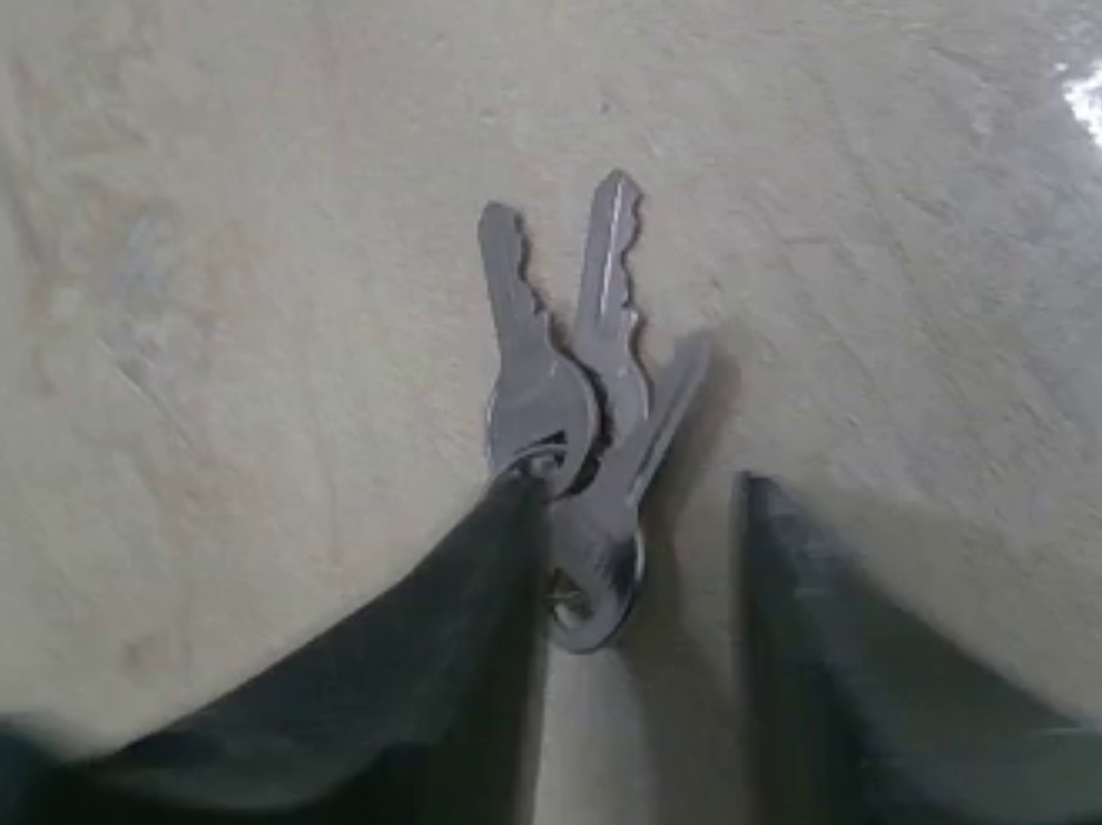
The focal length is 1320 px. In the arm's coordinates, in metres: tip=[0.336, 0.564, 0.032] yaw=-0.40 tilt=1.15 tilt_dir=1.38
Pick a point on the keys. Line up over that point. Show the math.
Keys: pixel (576, 409)
Spot straight below the gripper: (671, 513)
Offset right in the image ≈ -0.011 m
Offset up in the image ≈ 0.013 m
Image right, in the arm's axes = (cos(yaw), sin(yaw)) = (cos(-0.40), sin(-0.40)) = (0.921, -0.389)
Image up, in the arm's axes = (-sin(yaw), cos(yaw)) = (0.389, 0.921)
Move = offset right · image right + offset up · image up = -0.011 · (0.921, -0.389) + 0.013 · (0.389, 0.921) = (-0.005, 0.016) m
Target = tip + move = (0.336, 0.564) + (-0.005, 0.016) = (0.331, 0.580) m
Length of the move = √((-0.005)² + 0.016²) = 0.017 m
Already lined up (within 0.02 m)? 0.017 < 0.02, so yes
